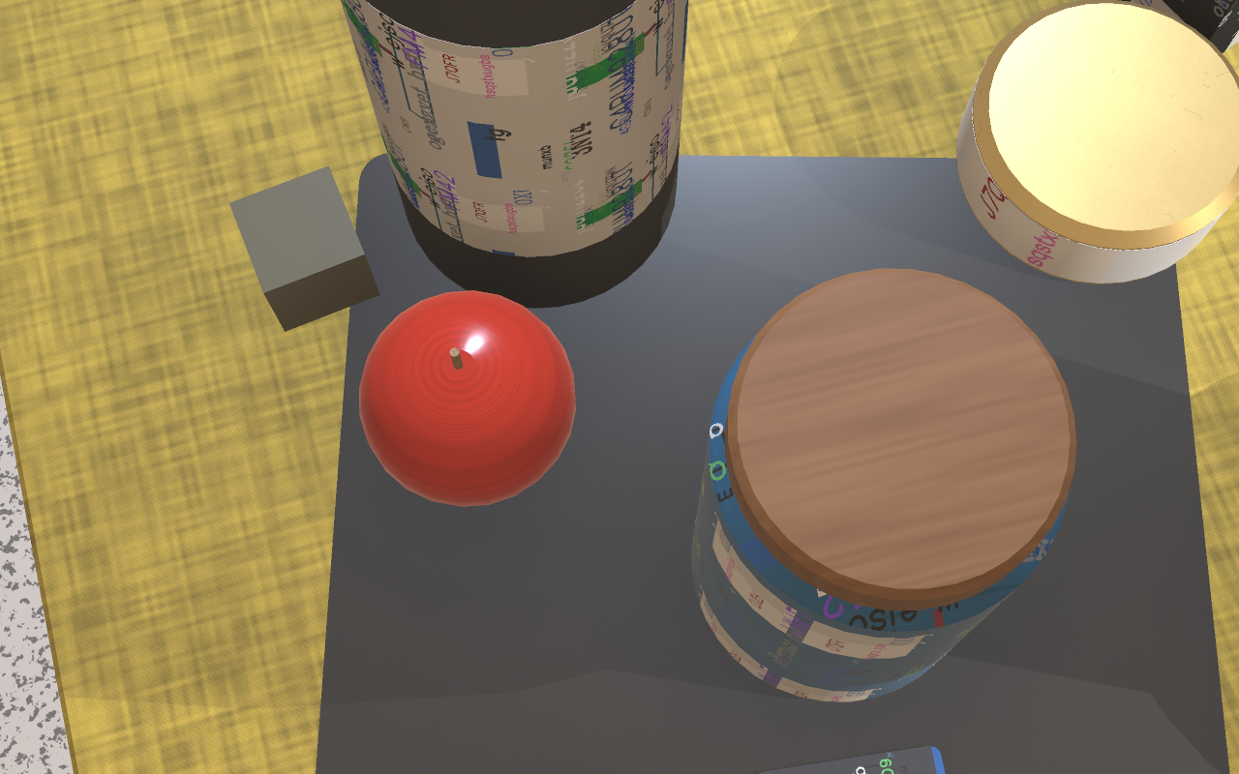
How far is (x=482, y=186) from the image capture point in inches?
16.88

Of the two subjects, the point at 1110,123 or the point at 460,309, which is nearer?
the point at 460,309

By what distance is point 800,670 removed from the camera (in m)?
0.43

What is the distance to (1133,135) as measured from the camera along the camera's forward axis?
48.7 cm

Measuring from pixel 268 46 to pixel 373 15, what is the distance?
0.18m

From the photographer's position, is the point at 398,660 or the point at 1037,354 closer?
the point at 1037,354

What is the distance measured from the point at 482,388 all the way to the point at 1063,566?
0.592ft

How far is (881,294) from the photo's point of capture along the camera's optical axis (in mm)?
364

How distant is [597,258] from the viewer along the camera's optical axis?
0.48 metres

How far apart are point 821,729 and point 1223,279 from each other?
19.1 centimetres

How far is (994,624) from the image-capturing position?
0.47 meters

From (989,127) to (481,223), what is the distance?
0.16 m

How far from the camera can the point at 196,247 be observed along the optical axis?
51.5 cm

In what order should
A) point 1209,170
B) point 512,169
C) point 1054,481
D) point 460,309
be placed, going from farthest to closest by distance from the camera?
point 1209,170 → point 460,309 → point 512,169 → point 1054,481

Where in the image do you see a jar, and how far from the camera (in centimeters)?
(877, 481), 35.0 centimeters

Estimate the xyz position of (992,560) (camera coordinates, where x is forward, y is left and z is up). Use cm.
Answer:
(34.4, -7.9, -3.7)

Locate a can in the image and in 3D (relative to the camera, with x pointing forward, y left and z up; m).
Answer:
(1101,141), at (0.486, -0.144, 0.073)

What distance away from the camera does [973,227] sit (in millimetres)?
516

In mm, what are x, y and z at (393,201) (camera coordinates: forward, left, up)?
(520, 72, 59)
